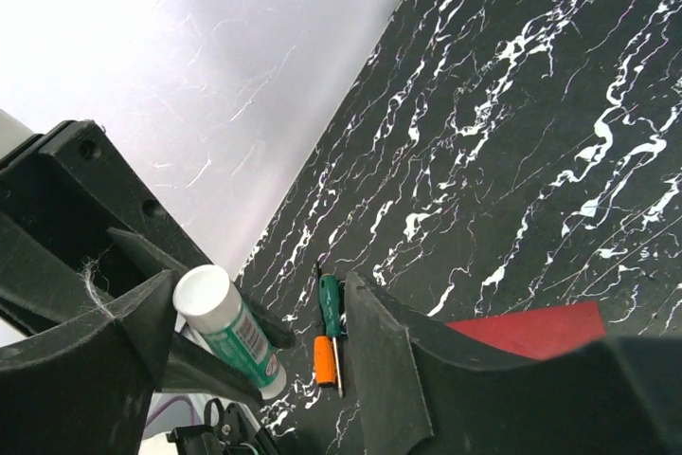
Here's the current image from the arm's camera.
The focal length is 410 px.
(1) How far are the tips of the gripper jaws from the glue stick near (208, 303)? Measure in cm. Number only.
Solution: 2.5
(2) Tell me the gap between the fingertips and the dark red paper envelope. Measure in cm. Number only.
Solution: 36.5
